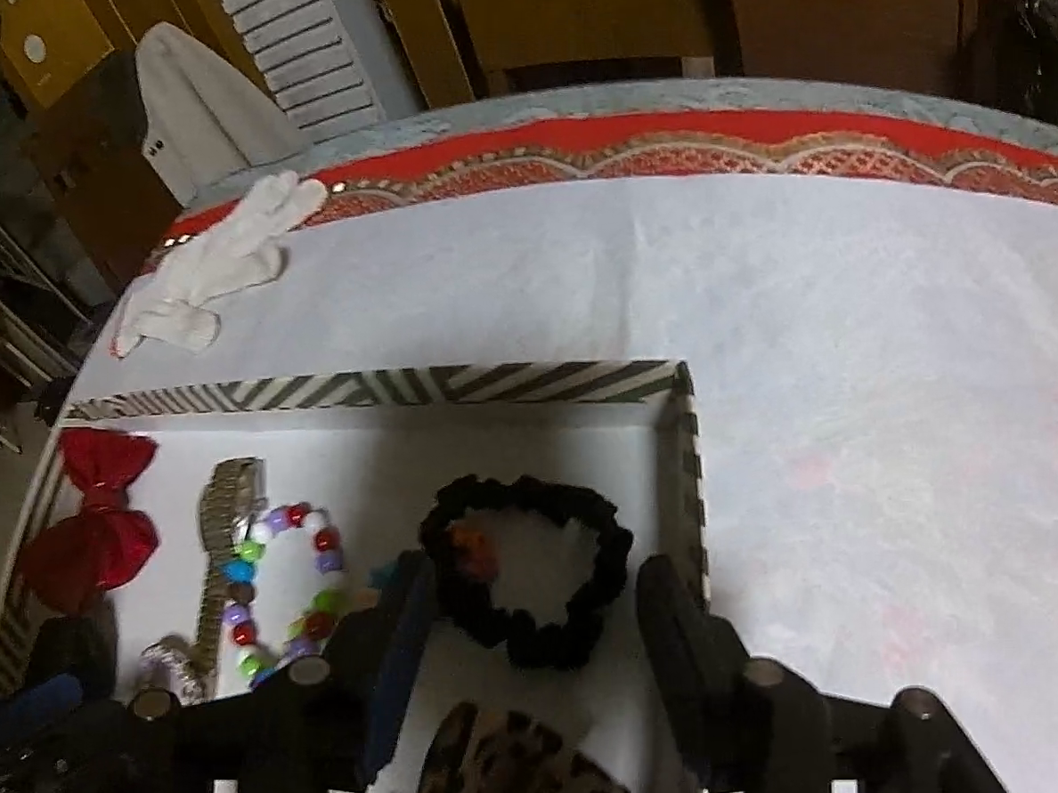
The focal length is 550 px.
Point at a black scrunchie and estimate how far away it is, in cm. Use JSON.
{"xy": [532, 643], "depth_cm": 14.7}
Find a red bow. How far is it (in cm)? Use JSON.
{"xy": [91, 551], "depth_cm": 19.7}
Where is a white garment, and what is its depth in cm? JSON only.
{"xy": [209, 125], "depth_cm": 62.8}
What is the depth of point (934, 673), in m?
0.12
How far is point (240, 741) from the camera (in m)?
0.06
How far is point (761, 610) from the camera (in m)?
0.15
